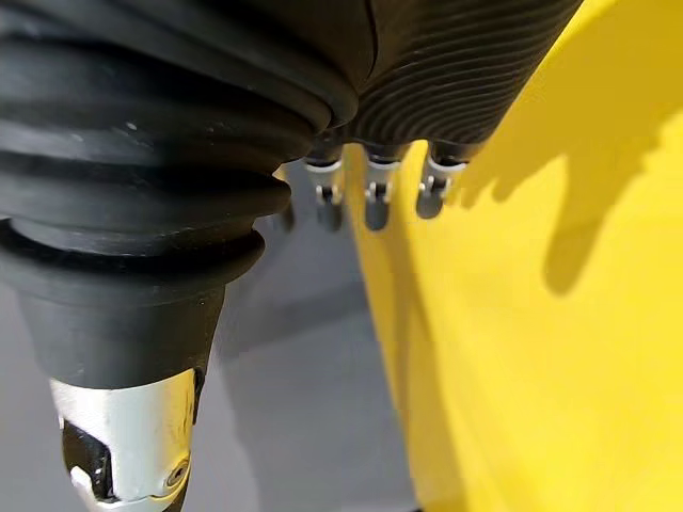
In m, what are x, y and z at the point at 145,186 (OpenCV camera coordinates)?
(-0.026, -0.011, 0.044)

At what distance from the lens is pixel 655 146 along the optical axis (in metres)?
0.108

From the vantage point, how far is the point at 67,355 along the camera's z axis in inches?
2.23

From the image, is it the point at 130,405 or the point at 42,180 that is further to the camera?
the point at 130,405

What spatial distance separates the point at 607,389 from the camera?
141mm

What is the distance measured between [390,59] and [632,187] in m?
0.111

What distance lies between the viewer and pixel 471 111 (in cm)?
9.5

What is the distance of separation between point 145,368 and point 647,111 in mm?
167

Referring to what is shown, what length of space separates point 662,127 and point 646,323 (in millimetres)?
70

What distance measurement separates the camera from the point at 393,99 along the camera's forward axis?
0.083m

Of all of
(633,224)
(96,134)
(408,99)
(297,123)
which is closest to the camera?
(96,134)

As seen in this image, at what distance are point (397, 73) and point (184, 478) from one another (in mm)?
113

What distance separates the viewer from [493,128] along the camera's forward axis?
0.108 m

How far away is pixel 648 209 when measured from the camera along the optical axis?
114 millimetres

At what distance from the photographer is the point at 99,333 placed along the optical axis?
0.055 m

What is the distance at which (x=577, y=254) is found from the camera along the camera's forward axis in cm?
14.4

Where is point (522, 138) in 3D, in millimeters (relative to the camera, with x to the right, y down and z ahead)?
(92, -64, 158)

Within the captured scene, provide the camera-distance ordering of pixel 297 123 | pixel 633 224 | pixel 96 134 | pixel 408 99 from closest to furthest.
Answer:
1. pixel 96 134
2. pixel 297 123
3. pixel 408 99
4. pixel 633 224

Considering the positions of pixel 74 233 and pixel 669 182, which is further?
pixel 669 182

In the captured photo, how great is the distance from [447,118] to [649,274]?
0.316 ft

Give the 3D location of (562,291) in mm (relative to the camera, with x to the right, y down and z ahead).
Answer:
(109, 11, 154)

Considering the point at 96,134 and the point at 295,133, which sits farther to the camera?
the point at 295,133

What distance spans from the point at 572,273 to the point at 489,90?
0.104m
